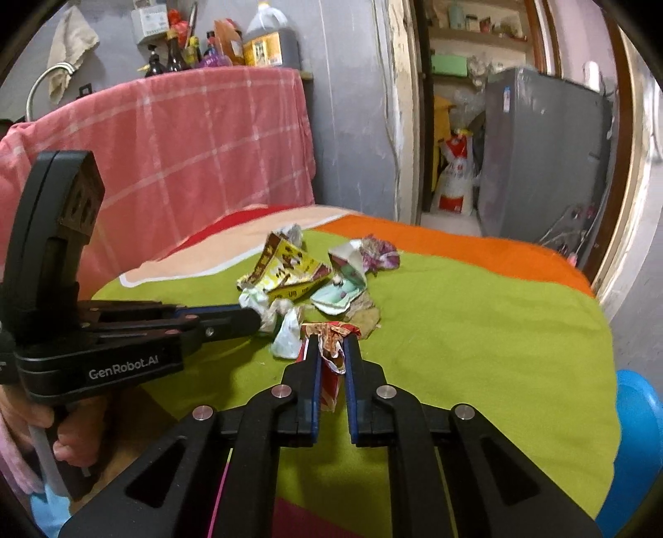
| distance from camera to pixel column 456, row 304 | 168 mm |
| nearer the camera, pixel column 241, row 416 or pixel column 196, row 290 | pixel column 241, row 416 |
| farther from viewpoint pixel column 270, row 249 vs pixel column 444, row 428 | pixel column 270, row 249 |
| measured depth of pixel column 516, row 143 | 630 mm |
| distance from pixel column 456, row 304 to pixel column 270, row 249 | 149 mm |
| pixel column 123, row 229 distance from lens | 233 mm |
